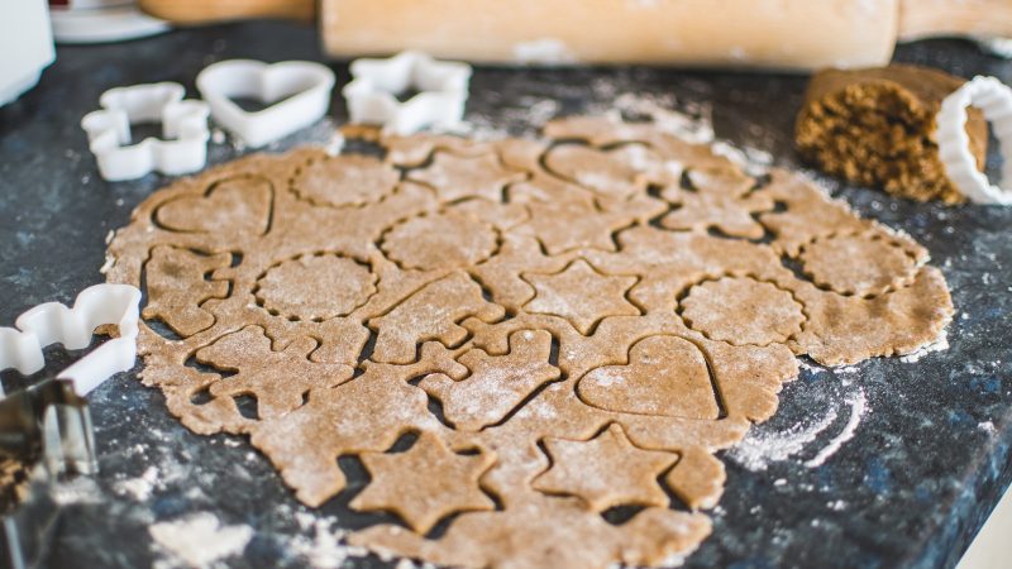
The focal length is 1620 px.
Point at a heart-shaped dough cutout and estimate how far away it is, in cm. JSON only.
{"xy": [654, 382], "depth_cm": 72.4}
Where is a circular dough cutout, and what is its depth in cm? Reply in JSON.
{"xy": [315, 287], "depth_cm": 78.0}
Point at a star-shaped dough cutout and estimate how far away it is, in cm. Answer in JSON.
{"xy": [605, 471], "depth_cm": 67.2}
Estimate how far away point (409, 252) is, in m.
0.812
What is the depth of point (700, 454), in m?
0.683
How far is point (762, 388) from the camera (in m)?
0.725
